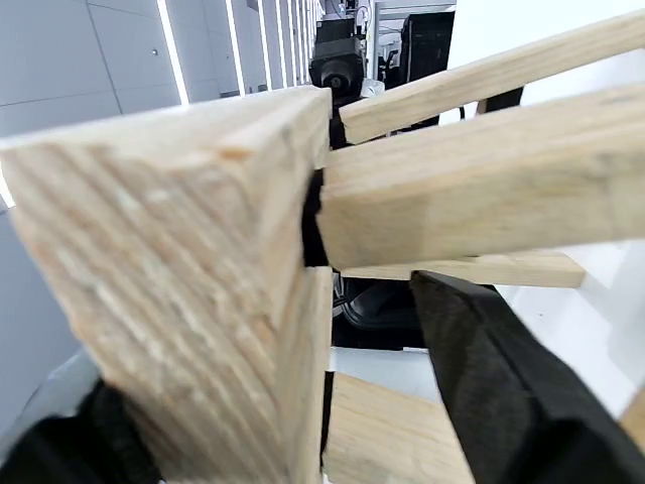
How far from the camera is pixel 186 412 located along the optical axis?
5.5 centimetres

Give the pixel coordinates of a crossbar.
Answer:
[484, 202]

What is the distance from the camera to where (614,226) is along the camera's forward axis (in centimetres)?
5.9

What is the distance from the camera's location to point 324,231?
6.1 centimetres

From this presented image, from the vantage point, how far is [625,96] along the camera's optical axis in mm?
63

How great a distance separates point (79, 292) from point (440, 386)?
8.2 centimetres

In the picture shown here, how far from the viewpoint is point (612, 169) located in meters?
0.06

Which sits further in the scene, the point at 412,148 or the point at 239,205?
the point at 412,148

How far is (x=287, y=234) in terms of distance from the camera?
53mm

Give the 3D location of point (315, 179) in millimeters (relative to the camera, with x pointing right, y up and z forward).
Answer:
(0, 18, 68)

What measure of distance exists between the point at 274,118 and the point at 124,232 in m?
0.04

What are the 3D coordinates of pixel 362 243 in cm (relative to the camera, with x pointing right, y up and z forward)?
(0.9, 0.4, 6.1)

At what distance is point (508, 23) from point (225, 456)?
45.4cm

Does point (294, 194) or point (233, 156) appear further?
point (294, 194)

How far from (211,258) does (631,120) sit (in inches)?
3.11

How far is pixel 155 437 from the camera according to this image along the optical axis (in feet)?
0.19

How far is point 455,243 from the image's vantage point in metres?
0.06
